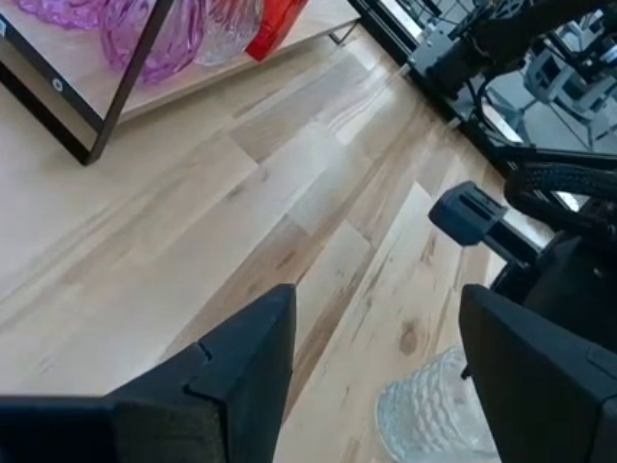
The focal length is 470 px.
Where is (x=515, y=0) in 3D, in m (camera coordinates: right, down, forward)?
(0.264, -0.295, 0.572)

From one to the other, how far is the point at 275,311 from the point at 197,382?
0.087 feet

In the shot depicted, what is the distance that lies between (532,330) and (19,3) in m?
0.33

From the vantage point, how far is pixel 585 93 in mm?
2753

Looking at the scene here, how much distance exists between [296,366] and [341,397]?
0.135 ft

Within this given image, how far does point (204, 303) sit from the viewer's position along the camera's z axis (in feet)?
1.02

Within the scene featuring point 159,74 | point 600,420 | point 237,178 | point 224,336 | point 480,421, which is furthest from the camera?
point 237,178

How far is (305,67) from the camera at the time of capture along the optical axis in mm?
530

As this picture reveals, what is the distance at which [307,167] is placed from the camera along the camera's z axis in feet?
1.45

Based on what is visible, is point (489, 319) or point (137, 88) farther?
point (137, 88)

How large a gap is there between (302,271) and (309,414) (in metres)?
0.11

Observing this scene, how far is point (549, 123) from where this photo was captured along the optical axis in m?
3.65

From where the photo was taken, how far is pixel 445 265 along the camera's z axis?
1.627ft

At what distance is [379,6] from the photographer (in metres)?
0.70

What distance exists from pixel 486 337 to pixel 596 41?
1862 millimetres

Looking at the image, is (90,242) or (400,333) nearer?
(90,242)

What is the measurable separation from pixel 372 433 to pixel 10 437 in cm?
33.4

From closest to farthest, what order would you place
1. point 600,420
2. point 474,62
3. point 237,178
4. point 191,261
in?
point 600,420
point 191,261
point 237,178
point 474,62

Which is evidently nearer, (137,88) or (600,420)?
(600,420)

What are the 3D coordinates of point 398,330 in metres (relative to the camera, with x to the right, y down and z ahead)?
(0.078, 0.086, 0.404)

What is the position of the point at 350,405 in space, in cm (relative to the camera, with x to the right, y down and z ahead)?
(3.0, 12.5, 33.7)

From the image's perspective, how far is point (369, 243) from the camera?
439 millimetres

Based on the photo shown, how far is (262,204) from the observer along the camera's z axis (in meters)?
0.39
